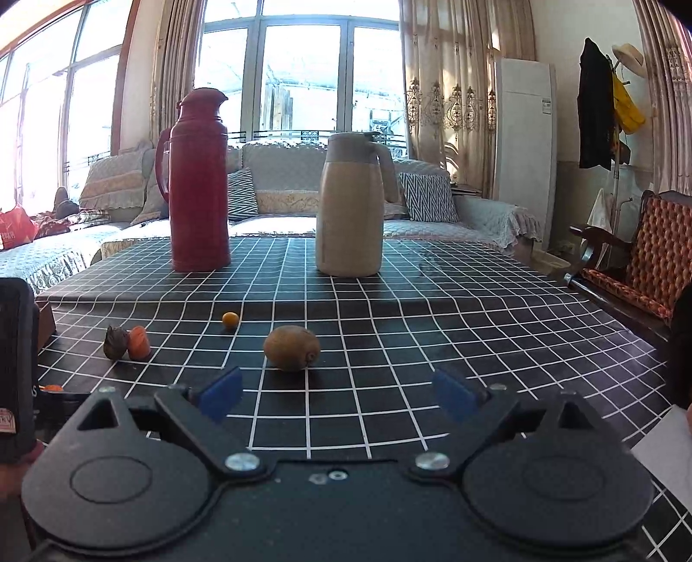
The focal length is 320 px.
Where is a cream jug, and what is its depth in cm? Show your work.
Pixel: (350, 205)
Endpoints: (319, 201), (384, 207)
Span in the image = sqrt((384 - 319)^2 + (207 - 201)^2) = 65 px
True span: about 11.8 cm
Distance from the camera = focal length * true span / span in the image = 320 * 11.8 / 65 = 58.1 cm
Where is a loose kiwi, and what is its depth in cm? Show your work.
Pixel: (292, 348)
Endpoints: (263, 348), (320, 348)
Span in the image = 320 - 263 = 57 px
True span: about 5.9 cm
Distance from the camera = focal length * true span / span in the image = 320 * 5.9 / 57 = 33.1 cm
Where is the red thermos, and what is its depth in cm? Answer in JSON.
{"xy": [199, 182], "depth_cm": 55.3}
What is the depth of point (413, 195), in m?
1.951
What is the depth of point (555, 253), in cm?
207.4
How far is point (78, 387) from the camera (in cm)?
24.8
